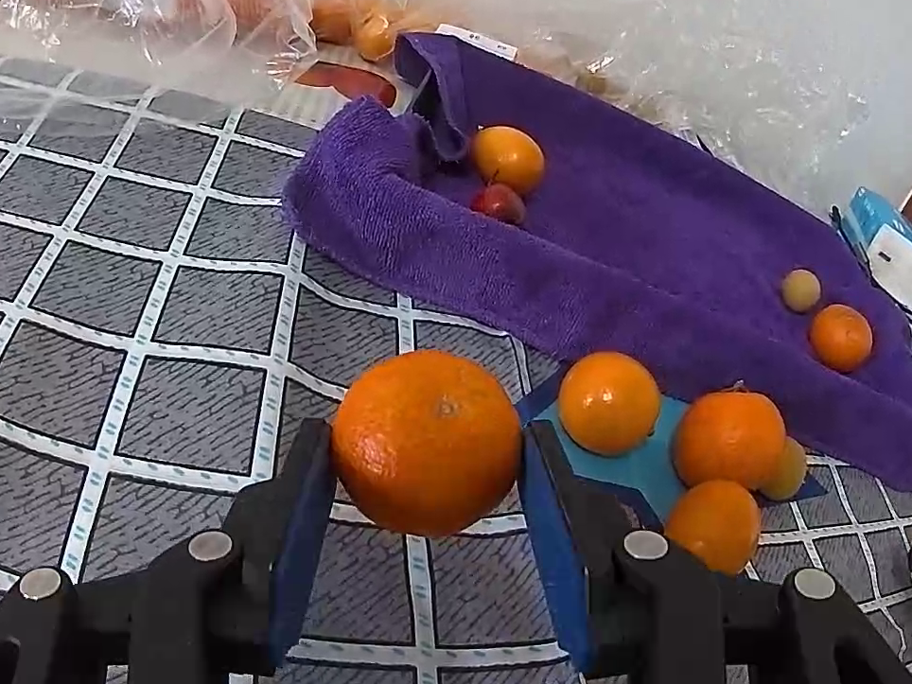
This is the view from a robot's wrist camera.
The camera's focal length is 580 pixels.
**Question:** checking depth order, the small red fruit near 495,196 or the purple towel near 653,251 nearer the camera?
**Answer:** the small red fruit

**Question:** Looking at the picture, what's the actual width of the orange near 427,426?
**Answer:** 1.5 in

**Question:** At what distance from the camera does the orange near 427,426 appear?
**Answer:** 4.2 in

